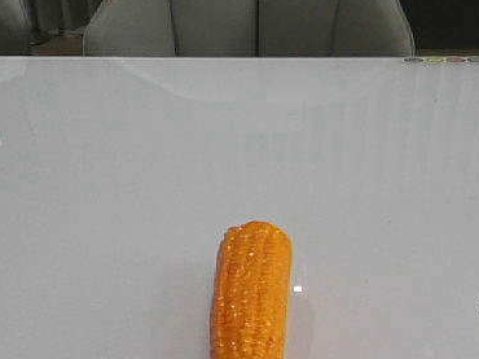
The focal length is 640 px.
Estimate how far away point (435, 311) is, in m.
0.395
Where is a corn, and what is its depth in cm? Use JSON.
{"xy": [251, 307], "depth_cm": 33.3}
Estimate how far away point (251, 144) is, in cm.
61.1
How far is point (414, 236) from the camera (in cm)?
47.0
